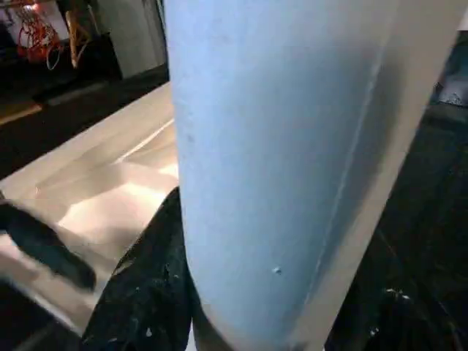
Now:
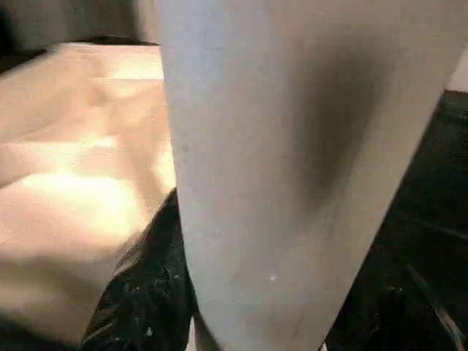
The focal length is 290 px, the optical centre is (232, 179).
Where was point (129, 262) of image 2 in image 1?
on the gripper
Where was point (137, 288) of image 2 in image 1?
on the gripper
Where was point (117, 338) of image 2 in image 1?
on the gripper
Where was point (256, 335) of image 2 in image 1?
out of view
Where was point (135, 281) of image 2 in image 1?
on the gripper
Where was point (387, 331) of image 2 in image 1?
on the gripper
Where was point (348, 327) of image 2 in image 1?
on the gripper
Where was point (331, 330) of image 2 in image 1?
on the gripper
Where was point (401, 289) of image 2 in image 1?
on the gripper
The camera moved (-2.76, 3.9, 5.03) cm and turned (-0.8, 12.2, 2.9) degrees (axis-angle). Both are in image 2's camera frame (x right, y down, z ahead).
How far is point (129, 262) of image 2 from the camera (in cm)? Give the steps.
Match in image 1: it moves with the camera, so can't triangulate
Depth by eye ≈ 6.4 cm
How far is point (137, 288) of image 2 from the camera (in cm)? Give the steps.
Match in image 1: it moves with the camera, so can't triangulate
Depth by eye ≈ 5.9 cm
